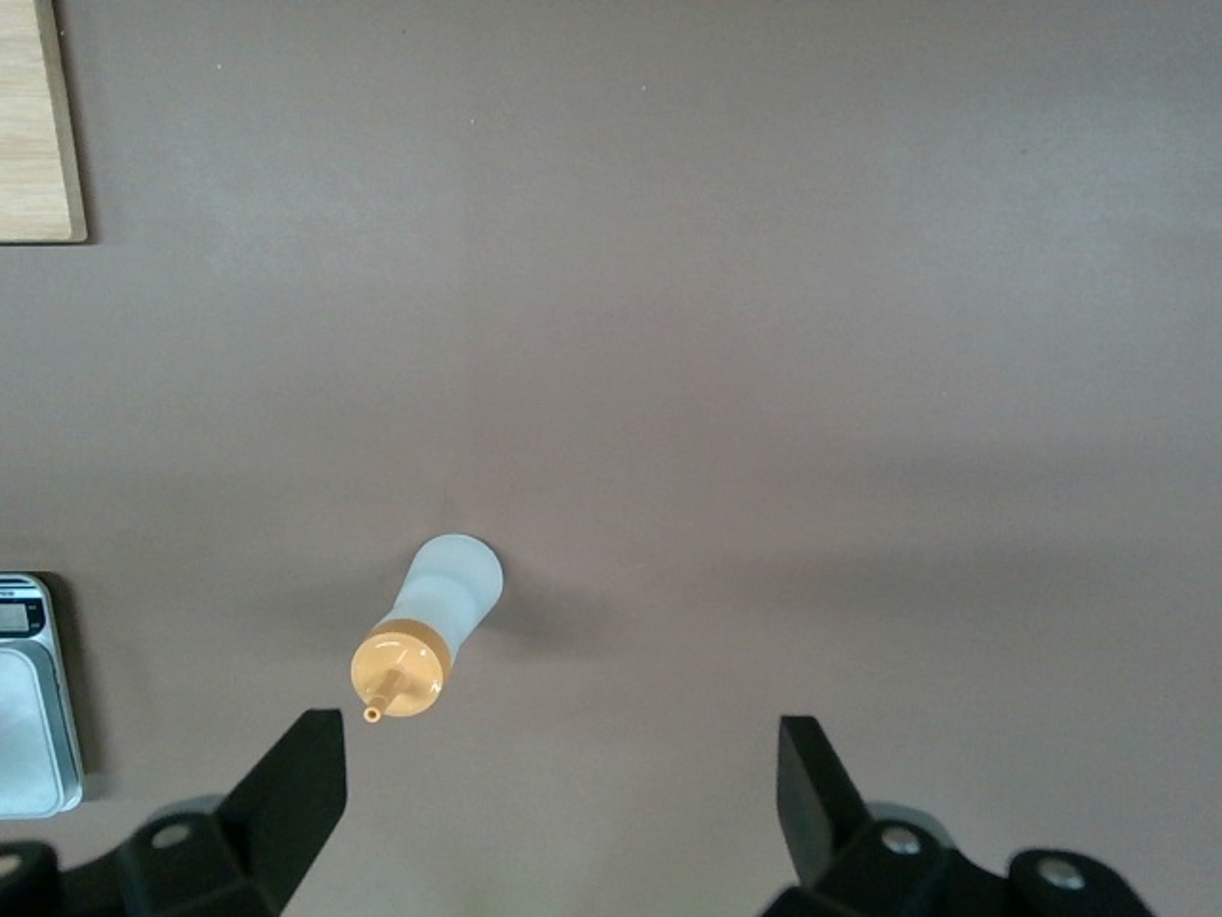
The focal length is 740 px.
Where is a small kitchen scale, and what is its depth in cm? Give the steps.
Pixel: (41, 753)
Opposite edges: (41, 583), (41, 816)
Size in the image = 816 - 583 = 233 px
Actual size ≈ 19.0 cm
Depth = focal length * actual size / size in the image = 740 * 19.0 / 233 = 60.3 cm
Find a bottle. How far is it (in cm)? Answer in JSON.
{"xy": [455, 581], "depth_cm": 49.7}
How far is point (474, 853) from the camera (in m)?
0.626
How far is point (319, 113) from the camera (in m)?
0.504
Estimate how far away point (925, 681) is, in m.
0.584
